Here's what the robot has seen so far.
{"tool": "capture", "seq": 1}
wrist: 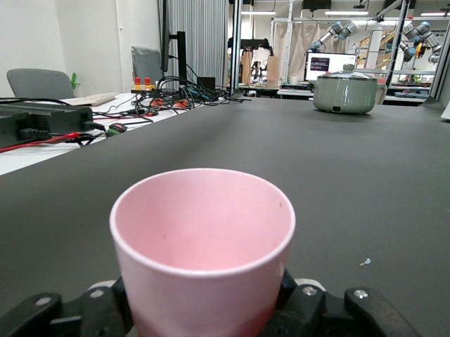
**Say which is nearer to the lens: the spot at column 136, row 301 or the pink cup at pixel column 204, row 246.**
It's the spot at column 136, row 301.

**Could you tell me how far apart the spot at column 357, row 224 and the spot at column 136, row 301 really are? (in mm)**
approx 226 mm

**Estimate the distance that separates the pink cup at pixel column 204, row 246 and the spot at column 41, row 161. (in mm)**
Roughly 372 mm.

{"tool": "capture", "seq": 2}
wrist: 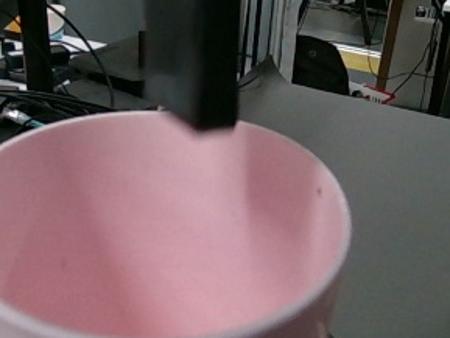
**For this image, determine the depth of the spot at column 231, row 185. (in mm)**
Estimated at 135 mm.

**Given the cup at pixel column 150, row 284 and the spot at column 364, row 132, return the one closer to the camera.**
The cup at pixel column 150, row 284, by the look of it.

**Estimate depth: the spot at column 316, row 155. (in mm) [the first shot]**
Around 488 mm.

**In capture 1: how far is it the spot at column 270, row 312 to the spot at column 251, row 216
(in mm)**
I'd say 45 mm.

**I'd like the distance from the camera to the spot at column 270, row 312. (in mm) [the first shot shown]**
Maybe 106 mm.

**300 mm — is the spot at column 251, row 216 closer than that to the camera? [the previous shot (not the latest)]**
Yes

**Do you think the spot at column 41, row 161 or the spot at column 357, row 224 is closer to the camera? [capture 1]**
I'd say the spot at column 357, row 224.

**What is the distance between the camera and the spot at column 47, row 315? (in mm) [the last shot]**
That's 134 mm.

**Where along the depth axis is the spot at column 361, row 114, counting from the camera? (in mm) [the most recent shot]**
Around 1094 mm.

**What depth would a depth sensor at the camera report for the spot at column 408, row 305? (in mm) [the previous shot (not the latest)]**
Maybe 166 mm.

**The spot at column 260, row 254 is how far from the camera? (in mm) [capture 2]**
Depth: 135 mm.

